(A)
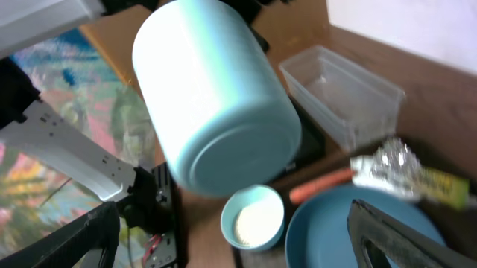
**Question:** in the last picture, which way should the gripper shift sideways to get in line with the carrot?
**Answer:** Right

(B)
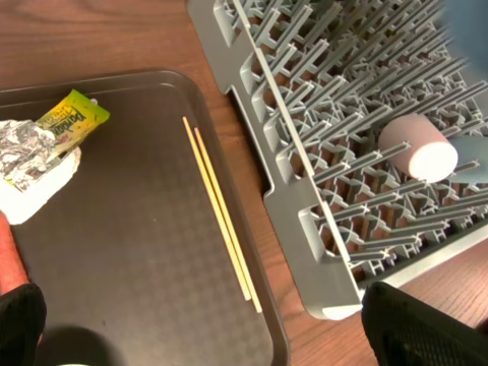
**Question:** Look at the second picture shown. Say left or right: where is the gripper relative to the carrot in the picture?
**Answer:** Right

